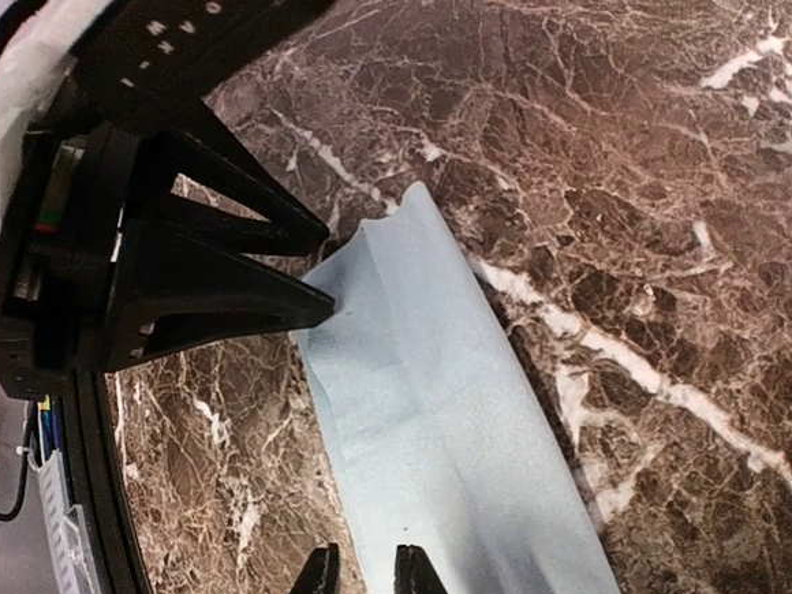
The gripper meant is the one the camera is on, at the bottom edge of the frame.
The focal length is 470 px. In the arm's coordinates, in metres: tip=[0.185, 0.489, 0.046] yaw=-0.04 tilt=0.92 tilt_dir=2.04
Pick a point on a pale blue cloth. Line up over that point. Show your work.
Pale blue cloth: pixel (449, 464)
Where the gripper would land: (367, 566)
Error right in the image ≈ 0.007 m
Error up in the image ≈ 0.023 m
Image right, in the arm's axes = (cos(yaw), sin(yaw)) = (cos(-0.04), sin(-0.04)) = (0.999, -0.040)
Image up, in the arm's axes = (-sin(yaw), cos(yaw)) = (0.040, 0.999)
Move = error right × image right + error up × image up = 0.007 × (0.999, -0.040) + 0.023 × (0.040, 0.999) = (0.008, 0.023) m
Target = tip + move = (0.185, 0.489) + (0.008, 0.023) = (0.193, 0.512) m
Length of the move = √(0.008² + 0.023²) = 0.024 m
Lined up to begin with (within 0.02 m)? 0.024 ≥ 0.02, so no
